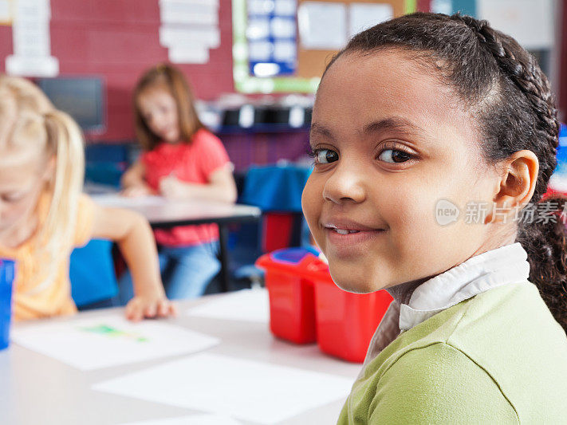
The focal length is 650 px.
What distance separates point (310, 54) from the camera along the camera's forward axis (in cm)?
585

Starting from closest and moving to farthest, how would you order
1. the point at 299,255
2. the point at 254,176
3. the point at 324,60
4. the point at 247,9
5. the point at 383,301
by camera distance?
the point at 324,60 → the point at 383,301 → the point at 299,255 → the point at 254,176 → the point at 247,9

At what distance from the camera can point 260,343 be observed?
3.43 feet

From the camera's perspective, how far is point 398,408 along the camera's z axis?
47 cm

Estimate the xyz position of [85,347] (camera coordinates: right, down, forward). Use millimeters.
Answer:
(-321, 218, 1053)

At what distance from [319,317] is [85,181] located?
10.3 ft

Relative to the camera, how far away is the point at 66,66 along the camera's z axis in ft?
16.1

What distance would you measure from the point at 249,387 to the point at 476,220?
1.45 ft

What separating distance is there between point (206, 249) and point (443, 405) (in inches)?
95.4

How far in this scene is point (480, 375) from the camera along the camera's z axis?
0.46 m

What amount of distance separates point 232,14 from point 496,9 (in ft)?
8.80

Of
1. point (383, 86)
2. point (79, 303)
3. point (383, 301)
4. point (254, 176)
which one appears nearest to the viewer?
point (383, 86)

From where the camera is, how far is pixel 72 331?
45.1 inches

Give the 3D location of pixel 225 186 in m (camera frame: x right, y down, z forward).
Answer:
(-0.27, -0.12, 2.95)

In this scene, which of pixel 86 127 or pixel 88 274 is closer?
pixel 88 274

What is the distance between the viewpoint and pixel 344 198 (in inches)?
21.8

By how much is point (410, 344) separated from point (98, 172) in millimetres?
3627

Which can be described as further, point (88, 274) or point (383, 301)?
point (88, 274)

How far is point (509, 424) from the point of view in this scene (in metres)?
0.45

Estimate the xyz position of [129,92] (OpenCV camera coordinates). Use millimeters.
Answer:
(-1214, -944, 5121)

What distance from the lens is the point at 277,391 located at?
85cm

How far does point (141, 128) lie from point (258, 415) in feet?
8.39

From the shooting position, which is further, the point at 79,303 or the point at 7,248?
the point at 79,303
